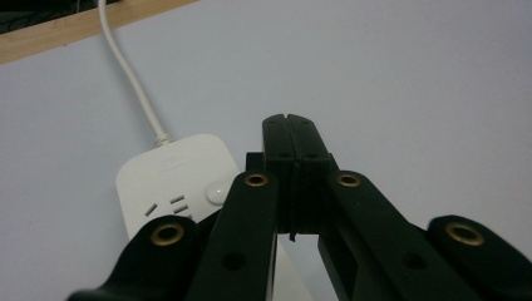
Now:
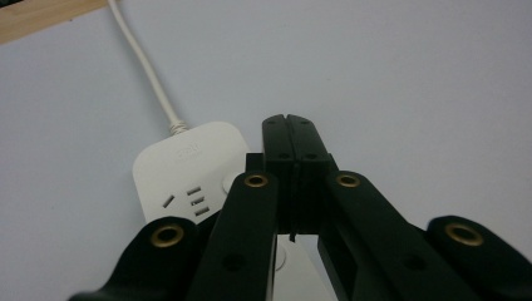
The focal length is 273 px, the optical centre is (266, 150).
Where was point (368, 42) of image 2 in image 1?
[348, 64]
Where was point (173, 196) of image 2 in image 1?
[156, 205]
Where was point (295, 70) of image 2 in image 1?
[280, 90]
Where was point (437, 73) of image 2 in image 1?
[413, 92]
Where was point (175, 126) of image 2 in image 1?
[160, 139]
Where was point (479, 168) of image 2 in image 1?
[458, 178]
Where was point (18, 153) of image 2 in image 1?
out of view
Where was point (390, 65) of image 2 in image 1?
[370, 85]
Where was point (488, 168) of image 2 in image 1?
[467, 178]
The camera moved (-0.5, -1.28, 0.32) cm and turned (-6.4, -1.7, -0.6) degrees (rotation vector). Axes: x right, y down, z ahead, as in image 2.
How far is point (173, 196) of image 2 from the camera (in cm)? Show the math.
Same point in image 1: (156, 205)
Lens distortion: small
With the camera's turn undone = (156, 205) rotated by (6.4, 1.7, 0.6) degrees = (167, 172)
Disparity in y = 172 - 196 = -24 px
Pixels from centre = 172 - 150 = 22 px
Depth = (focal length * move down - pixels from centre * move ahead) / disparity = (273 * (-1.28) - 22 * 0.32) / (-24) = (-349.44 - 7.04) / (-24) = -356.48 / (-24) = 14.9 cm
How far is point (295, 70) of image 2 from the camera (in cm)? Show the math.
Same point in image 1: (280, 90)
Lens distortion: small
With the camera's turn undone = (280, 90) rotated by (6.4, 1.7, 0.6) degrees = (290, 57)
Disparity in y = 57 - 70 = -13 px
Pixels from centre = 57 - 150 = -93 px
Depth = (focal length * move down - pixels from centre * move ahead) / disparity = (273 * (-1.28) - (-93) * 0.32) / (-13) = (-349.44 - (-29.76)) / (-13) = -319.68 / (-13) = 24.6 cm
